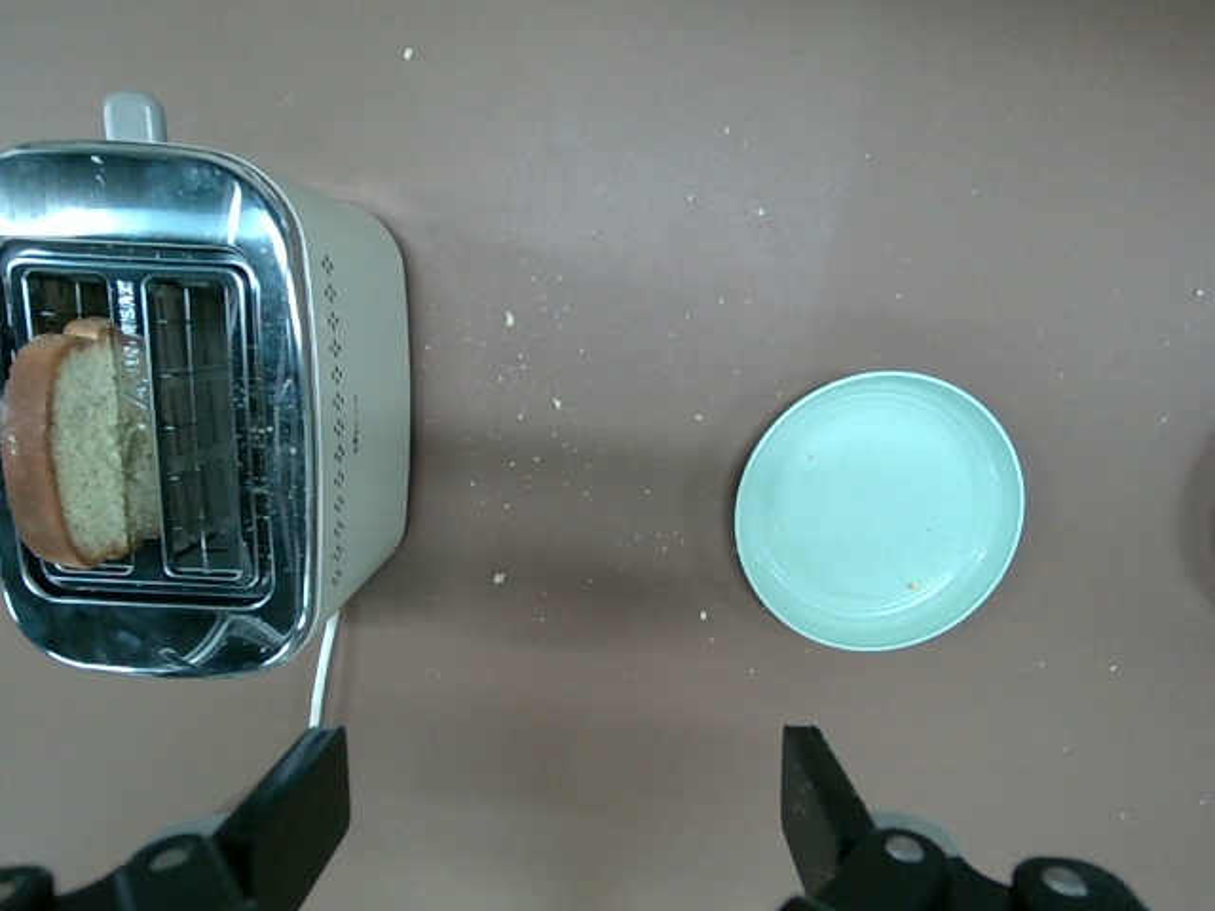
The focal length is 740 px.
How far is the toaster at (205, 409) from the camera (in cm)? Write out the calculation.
Actual size: about 24.3 cm
Opposite edges: (205, 150), (205, 676)
Apparent size = 676 - 150 = 526 px
Distance = focal length * actual size / apparent size = 740 * 24.3 / 526 = 34.2 cm
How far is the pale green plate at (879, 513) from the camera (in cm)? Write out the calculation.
Actual size: about 19.8 cm
Opposite edges: (737, 511), (1024, 511)
Apparent size = 1024 - 737 = 287 px
Distance = focal length * actual size / apparent size = 740 * 19.8 / 287 = 51.1 cm
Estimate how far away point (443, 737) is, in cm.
56.3
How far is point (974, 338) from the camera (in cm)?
49.9
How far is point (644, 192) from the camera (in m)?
0.481
